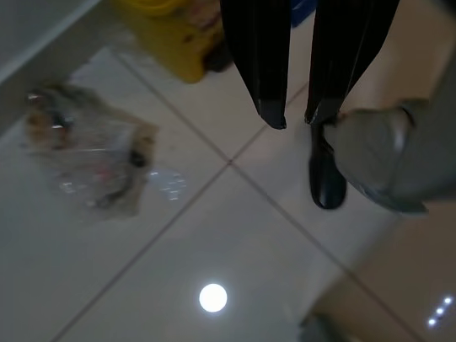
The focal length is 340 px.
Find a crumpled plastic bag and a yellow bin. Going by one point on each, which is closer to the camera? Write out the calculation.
Crumpled plastic bag: pixel (91, 156), depth ≈ 52.1 cm
Yellow bin: pixel (167, 3), depth ≈ 39.3 cm
Depths: 39.3 < 52.1
Closer to the camera: yellow bin
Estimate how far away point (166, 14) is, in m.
0.415
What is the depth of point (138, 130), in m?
0.631
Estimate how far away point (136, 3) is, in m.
0.388
